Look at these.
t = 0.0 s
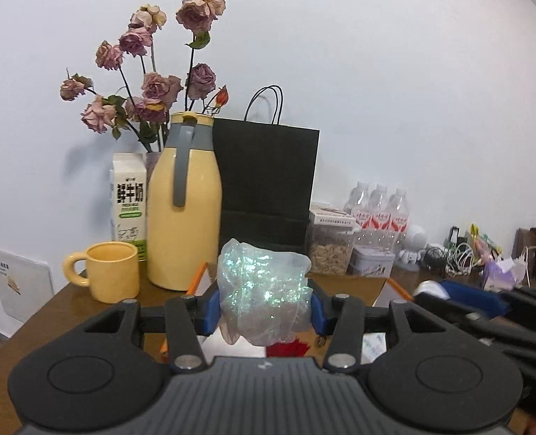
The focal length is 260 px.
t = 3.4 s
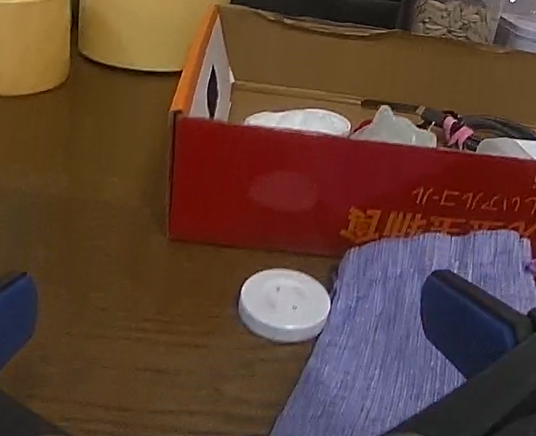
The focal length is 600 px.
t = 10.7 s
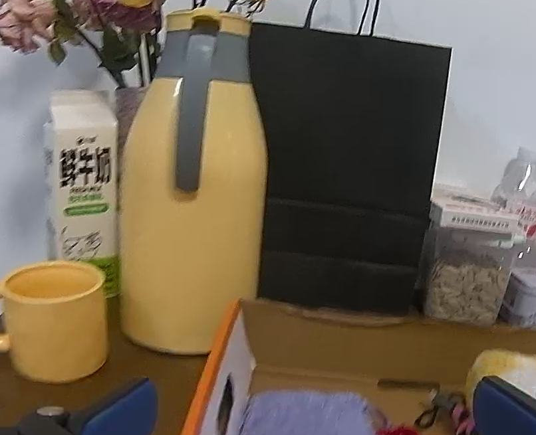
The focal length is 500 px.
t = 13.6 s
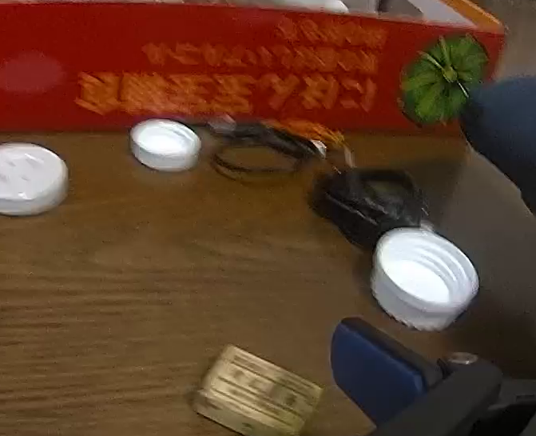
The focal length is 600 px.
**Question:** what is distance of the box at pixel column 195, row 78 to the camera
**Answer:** 0.279 metres

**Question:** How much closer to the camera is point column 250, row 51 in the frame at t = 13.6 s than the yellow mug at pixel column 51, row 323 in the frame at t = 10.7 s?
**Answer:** 0.090 metres

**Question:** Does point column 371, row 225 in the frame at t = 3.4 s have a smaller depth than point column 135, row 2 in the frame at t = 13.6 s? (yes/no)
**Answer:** no

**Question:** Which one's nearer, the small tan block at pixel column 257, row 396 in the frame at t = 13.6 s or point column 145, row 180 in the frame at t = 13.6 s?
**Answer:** the small tan block at pixel column 257, row 396 in the frame at t = 13.6 s

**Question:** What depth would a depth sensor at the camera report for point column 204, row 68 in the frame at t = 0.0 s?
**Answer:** 0.440 metres

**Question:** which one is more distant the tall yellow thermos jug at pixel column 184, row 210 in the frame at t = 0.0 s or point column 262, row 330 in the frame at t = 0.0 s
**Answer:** the tall yellow thermos jug at pixel column 184, row 210 in the frame at t = 0.0 s

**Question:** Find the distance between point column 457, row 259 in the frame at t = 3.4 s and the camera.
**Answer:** 0.256 metres

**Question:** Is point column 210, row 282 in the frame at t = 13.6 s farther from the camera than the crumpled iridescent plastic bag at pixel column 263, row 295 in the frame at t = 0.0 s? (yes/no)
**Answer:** yes

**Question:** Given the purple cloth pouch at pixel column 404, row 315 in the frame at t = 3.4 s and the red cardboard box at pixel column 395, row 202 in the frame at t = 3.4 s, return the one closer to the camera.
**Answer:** the purple cloth pouch

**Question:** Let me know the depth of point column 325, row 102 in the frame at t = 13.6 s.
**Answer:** 0.311 metres

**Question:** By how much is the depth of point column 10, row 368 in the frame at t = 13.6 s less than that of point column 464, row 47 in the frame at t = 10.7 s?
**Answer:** 0.451 metres

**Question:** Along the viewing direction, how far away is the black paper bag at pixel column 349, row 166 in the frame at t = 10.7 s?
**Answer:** 0.558 metres

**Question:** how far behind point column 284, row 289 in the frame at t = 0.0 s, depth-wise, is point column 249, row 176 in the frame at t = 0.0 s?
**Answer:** 0.438 metres

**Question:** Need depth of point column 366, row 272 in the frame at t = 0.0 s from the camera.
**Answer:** 0.602 metres

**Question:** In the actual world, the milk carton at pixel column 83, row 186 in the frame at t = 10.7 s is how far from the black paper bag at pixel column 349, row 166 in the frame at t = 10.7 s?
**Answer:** 0.297 metres

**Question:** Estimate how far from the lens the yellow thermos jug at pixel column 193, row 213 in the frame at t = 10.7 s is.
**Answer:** 0.421 metres

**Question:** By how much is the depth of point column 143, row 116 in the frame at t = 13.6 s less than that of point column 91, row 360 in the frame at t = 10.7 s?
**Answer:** 0.114 metres

